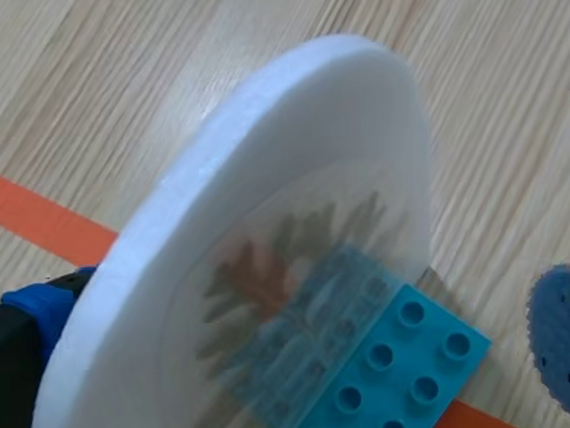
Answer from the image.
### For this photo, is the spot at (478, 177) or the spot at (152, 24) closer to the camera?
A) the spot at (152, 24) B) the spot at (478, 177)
B

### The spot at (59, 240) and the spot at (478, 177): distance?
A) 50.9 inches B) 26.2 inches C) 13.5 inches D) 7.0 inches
D

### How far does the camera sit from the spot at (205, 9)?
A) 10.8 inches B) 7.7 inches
A

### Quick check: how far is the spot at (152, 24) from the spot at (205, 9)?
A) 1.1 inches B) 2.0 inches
A

